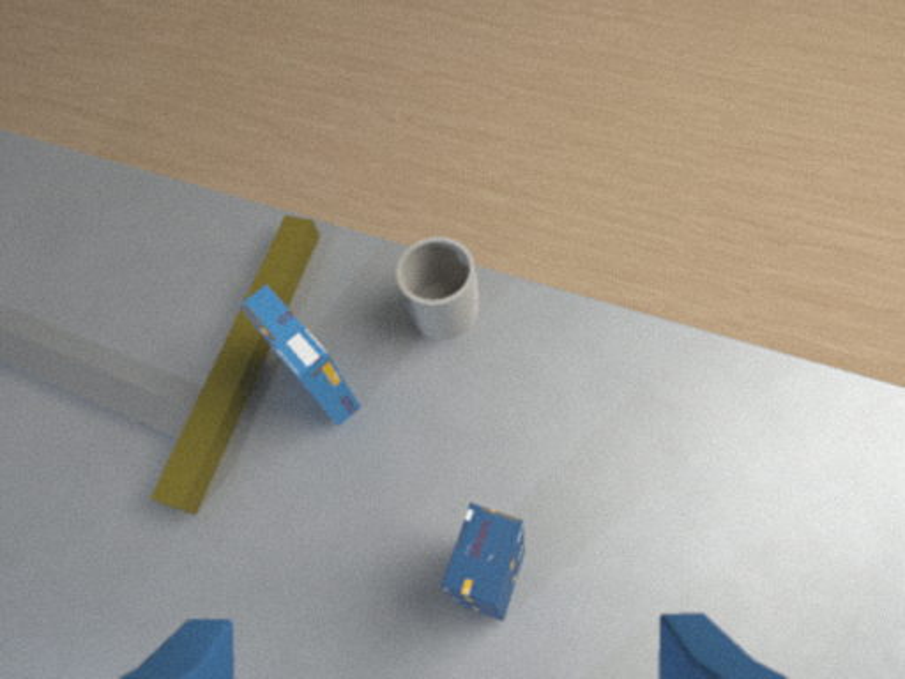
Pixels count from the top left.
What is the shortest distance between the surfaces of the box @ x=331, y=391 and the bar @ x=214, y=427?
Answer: About 2.1 cm
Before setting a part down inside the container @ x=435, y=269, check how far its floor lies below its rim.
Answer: About 5.9 cm
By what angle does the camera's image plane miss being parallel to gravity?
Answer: About 63 degrees
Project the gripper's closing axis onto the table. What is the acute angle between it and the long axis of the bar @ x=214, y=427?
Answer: About 73 degrees
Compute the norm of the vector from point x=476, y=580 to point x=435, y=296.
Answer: About 27.4 cm
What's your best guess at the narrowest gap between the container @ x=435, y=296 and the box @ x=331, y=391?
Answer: About 7.8 cm
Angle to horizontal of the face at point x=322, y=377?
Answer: About 90 degrees
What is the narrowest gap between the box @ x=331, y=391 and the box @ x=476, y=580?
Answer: About 14.5 cm
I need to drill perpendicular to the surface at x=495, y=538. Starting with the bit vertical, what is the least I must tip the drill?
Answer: About 0 degrees
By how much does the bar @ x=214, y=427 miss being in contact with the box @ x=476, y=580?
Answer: About 22.0 cm
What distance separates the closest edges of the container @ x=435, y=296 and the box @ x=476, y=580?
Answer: About 16.5 cm
